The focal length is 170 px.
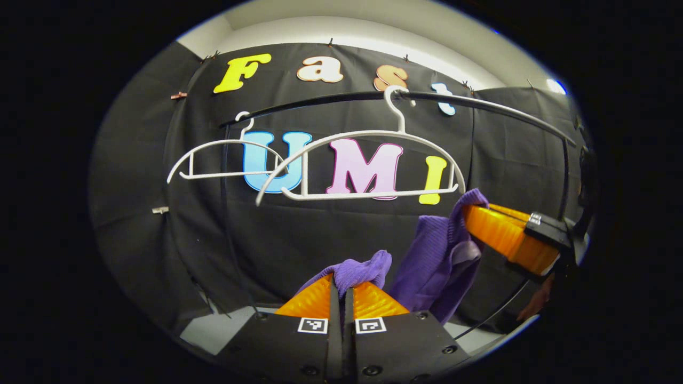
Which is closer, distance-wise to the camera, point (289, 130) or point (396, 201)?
point (289, 130)

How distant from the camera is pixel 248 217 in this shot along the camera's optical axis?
2.381ft

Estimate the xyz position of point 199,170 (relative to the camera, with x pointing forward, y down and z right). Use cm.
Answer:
(62.8, -13.4, -70.4)

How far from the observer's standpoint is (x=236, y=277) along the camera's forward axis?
793mm

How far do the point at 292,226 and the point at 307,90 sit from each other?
74.5 cm

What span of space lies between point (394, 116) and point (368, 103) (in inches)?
5.89

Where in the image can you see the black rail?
(480, 104)

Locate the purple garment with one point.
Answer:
(438, 261)

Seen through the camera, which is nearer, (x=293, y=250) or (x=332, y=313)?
(x=332, y=313)

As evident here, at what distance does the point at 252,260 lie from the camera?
30.63 inches

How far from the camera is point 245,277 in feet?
2.63

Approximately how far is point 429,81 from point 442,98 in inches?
37.26

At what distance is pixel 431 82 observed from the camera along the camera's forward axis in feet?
2.45

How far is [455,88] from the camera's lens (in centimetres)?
77.3

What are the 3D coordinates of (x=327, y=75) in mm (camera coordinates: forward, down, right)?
(658, -675, -68)

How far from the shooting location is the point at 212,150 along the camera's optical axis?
0.63 m

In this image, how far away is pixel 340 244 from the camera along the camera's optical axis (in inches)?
32.77

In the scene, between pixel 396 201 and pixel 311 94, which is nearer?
pixel 311 94

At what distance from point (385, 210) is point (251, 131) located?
779 millimetres
